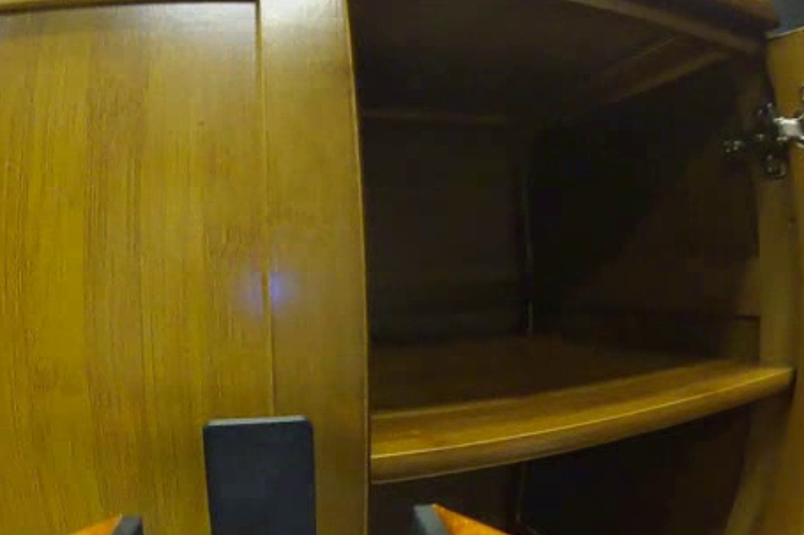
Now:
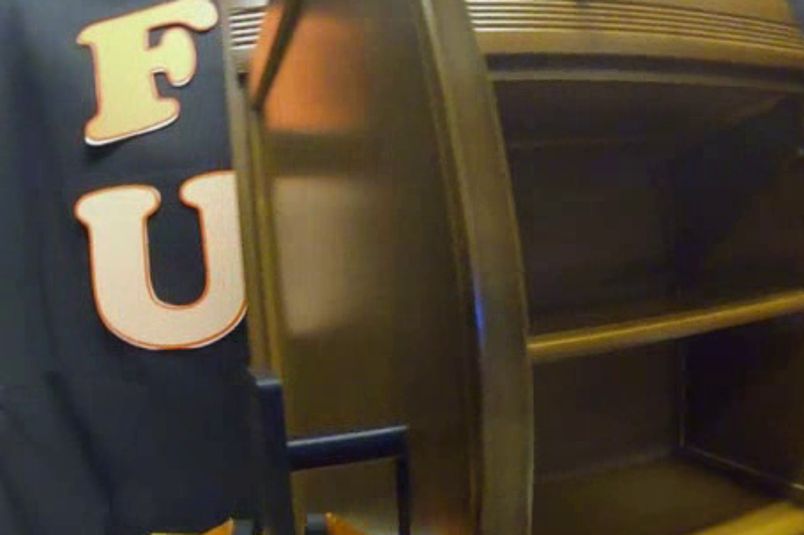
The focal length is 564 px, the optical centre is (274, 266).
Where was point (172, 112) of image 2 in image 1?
out of view
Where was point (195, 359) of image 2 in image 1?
out of view
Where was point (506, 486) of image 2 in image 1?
moved
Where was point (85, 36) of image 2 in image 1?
out of view
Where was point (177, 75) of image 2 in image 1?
out of view
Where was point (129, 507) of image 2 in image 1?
out of view
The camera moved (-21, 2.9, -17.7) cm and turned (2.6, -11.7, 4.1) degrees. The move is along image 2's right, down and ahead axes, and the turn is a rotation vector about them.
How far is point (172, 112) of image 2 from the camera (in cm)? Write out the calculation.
Match in image 1: out of view, so can't triangulate
Depth ≈ 94.5 cm
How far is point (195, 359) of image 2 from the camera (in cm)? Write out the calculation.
Match in image 1: out of view, so can't triangulate
Depth ≈ 93.7 cm
